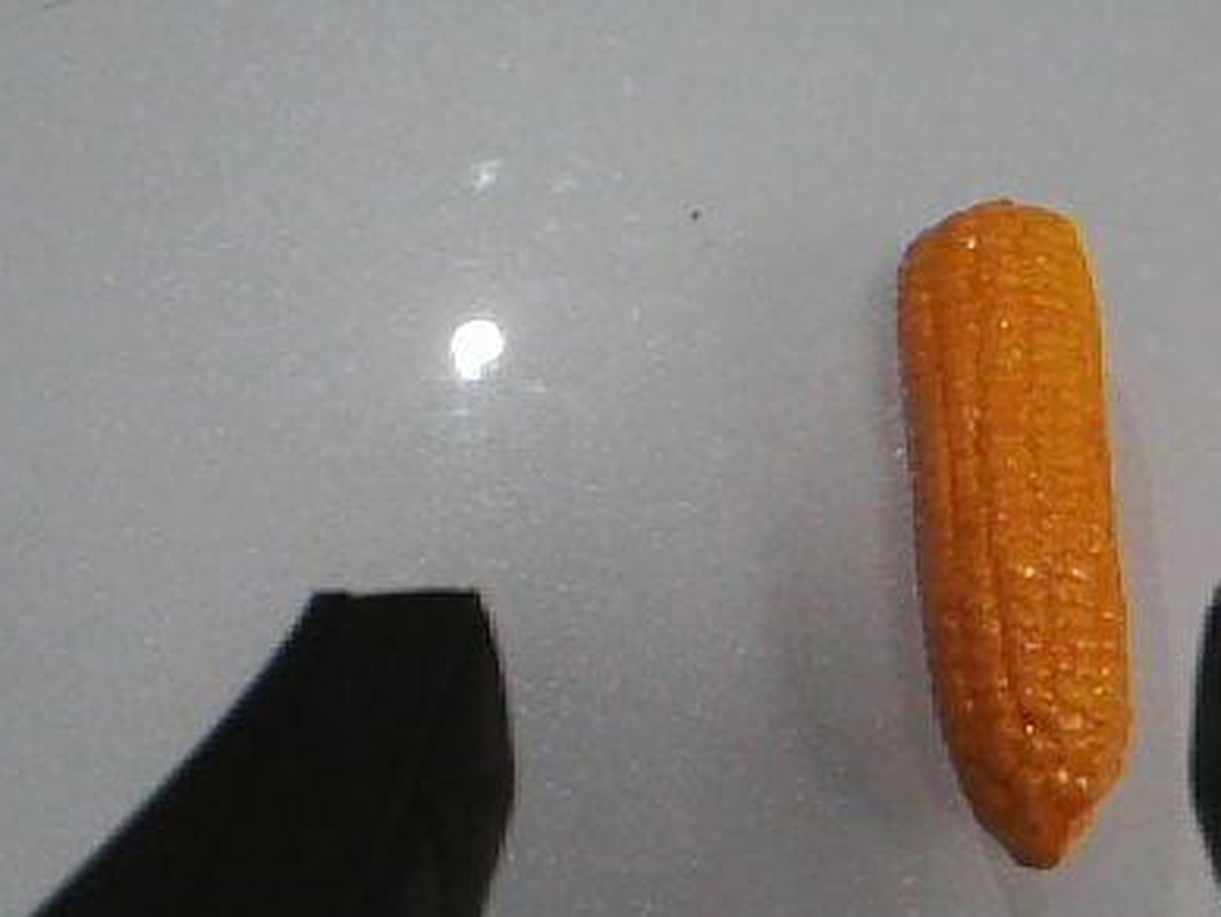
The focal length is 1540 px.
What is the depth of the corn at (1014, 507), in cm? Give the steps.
True size ≈ 13.3 cm
Edge pixels: (987, 206), (1047, 865)
Apparent size = √((1047 − 987)² + (865 − 206)²) = 662 px
Depth = focal length × true size / apparent size = 1540 × 13.3 / 662 = 30.9 cm
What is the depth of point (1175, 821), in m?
0.306
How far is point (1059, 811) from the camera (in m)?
0.281
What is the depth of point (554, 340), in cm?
36.8
